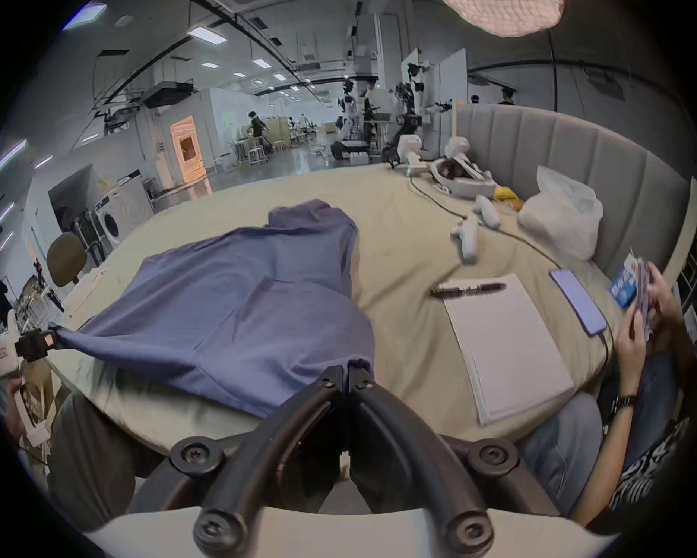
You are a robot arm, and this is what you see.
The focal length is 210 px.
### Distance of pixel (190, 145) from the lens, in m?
4.64 meters

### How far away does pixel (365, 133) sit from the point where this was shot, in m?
3.42 meters

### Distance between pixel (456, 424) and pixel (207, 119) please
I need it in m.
7.81 meters

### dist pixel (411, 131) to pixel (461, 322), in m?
2.75 meters

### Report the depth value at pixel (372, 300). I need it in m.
0.30 meters

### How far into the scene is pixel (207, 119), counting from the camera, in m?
4.24 meters

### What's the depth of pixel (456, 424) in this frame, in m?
0.16 meters

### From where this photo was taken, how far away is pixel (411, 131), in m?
2.15 meters

